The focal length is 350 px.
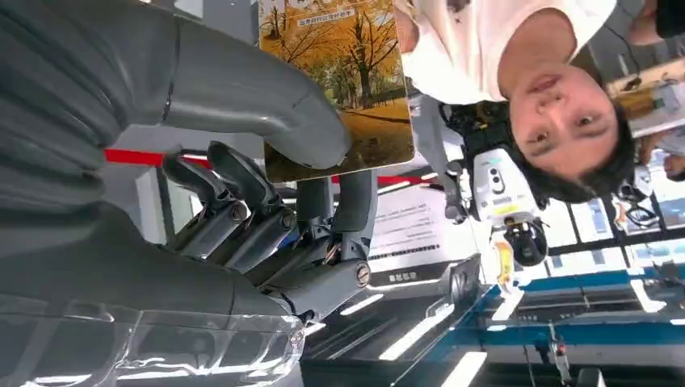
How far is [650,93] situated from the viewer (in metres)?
1.992

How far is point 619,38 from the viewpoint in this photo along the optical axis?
2013 millimetres

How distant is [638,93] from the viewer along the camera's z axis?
6.567ft

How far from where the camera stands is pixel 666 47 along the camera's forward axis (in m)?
1.885

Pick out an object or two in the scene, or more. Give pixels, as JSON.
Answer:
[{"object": "card", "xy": [339, 81]}]

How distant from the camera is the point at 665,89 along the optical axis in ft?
6.456
